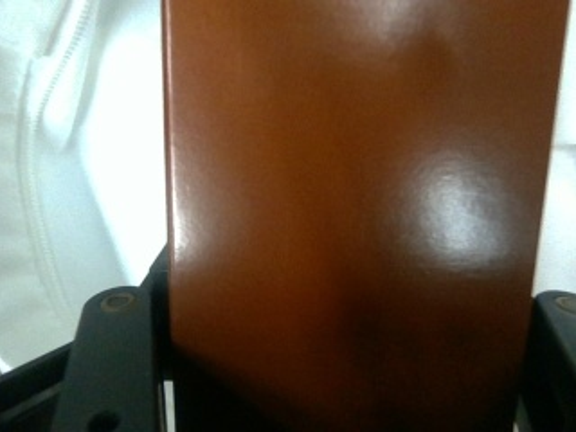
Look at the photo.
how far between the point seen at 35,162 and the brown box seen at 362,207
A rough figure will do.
122 mm.
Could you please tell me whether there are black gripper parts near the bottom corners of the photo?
Yes, black gripper parts are visible near both bottom corners.
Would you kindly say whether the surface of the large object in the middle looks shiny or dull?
Its surface looks shiny, with bright reflections of light.
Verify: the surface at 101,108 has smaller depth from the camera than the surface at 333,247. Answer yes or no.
No.
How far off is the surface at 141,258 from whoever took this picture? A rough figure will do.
160 mm.
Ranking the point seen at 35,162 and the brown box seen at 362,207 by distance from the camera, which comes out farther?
The point seen at 35,162.
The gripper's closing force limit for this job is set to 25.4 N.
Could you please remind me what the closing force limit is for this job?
25.4 N
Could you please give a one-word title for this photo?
Closeup
